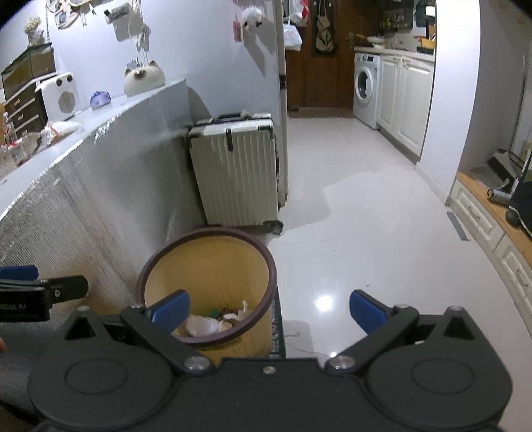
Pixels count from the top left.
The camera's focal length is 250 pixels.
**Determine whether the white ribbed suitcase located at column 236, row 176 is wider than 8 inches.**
yes

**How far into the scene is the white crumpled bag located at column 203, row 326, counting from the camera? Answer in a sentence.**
The z-distance from the camera to the white crumpled bag located at column 203, row 326 is 19.8 inches.

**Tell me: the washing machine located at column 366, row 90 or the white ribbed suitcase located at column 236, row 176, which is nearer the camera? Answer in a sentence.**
Of the washing machine located at column 366, row 90 and the white ribbed suitcase located at column 236, row 176, the shallower in depth is the white ribbed suitcase.

